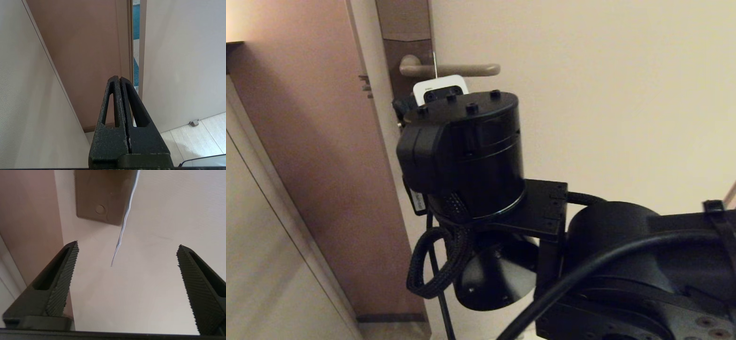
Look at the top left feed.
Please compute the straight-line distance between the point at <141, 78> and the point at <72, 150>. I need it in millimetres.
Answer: My estimate is 358 mm.
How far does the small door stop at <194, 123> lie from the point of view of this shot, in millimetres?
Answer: 851 mm, roughly.
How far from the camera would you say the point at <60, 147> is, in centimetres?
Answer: 42.1 cm.
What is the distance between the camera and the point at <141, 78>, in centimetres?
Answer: Looks like 59.2 cm.
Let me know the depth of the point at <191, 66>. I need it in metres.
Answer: That's 0.577 m.
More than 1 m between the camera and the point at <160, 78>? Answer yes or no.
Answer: No
